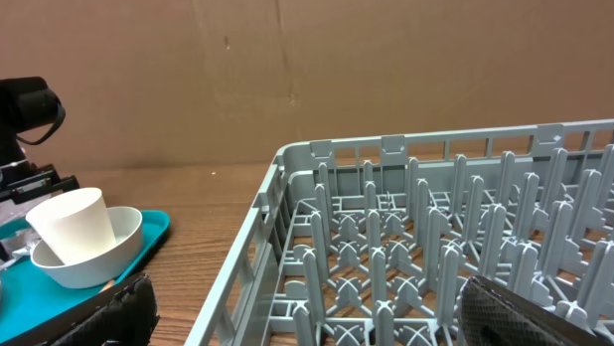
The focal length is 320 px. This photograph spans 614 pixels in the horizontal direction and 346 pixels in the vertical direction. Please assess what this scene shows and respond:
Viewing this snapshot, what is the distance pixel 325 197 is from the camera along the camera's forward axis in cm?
39.8

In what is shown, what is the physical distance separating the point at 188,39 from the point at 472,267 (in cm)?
56.7

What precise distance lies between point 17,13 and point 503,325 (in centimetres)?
86.7

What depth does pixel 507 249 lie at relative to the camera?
319mm

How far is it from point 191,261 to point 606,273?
1.322 ft

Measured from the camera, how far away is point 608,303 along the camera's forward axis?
259 mm

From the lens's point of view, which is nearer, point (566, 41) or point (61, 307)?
point (61, 307)

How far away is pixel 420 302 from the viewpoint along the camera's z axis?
289 millimetres

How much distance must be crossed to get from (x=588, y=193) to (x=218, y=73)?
562mm

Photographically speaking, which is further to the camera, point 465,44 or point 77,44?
point 77,44

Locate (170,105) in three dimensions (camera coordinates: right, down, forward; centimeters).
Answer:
(-27.3, -13.4, 64.3)

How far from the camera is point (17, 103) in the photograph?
406 mm

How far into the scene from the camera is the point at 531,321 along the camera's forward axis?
6.7 centimetres

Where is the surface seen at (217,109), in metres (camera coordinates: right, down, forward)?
(-0.175, -0.123, 0.629)

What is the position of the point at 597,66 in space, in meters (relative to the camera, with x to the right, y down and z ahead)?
(0.453, -0.166, 0.497)

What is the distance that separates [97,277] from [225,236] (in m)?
0.154

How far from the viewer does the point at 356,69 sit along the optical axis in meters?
0.556

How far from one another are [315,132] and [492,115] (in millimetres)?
312

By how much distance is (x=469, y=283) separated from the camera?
9.1 cm

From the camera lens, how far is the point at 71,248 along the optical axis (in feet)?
1.234

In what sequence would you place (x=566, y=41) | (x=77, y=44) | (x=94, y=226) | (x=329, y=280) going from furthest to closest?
(x=77, y=44)
(x=566, y=41)
(x=94, y=226)
(x=329, y=280)

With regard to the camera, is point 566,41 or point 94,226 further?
point 566,41

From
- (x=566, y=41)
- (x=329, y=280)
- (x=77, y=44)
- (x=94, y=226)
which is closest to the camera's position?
(x=329, y=280)
